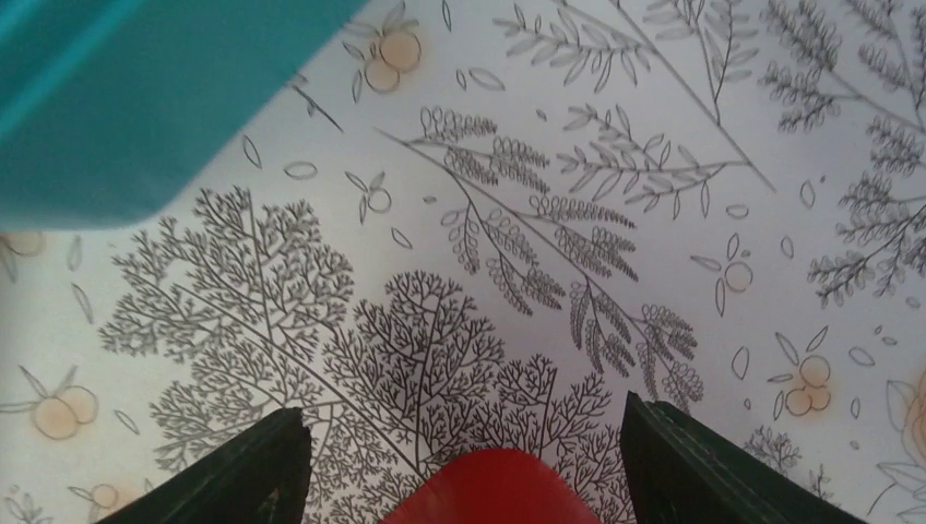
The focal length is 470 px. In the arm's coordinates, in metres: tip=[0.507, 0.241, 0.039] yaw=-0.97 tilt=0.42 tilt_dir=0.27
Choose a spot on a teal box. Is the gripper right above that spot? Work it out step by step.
Teal box: at (140, 76)
Where the gripper would land: (462, 395)
Error right in the picture ≈ -0.053 m
Error up in the picture ≈ 0.064 m
Picture right, in the arm's axes = (cos(yaw), sin(yaw)) = (cos(-0.97), sin(-0.97)) = (0.565, -0.825)
Picture up, in the arm's axes = (-sin(yaw), cos(yaw)) = (0.825, 0.565)
Move = error right × picture right + error up × picture up = -0.053 × (0.565, -0.825) + 0.064 × (0.825, 0.565) = (0.023, 0.080) m
Goal = tip + move = (0.507, 0.241) + (0.023, 0.080) = (0.530, 0.321) m
Distance to move = √(0.023² + 0.080²) = 0.083 m
Lined up (within 0.02 m)? 0.083 ≥ 0.02, so no
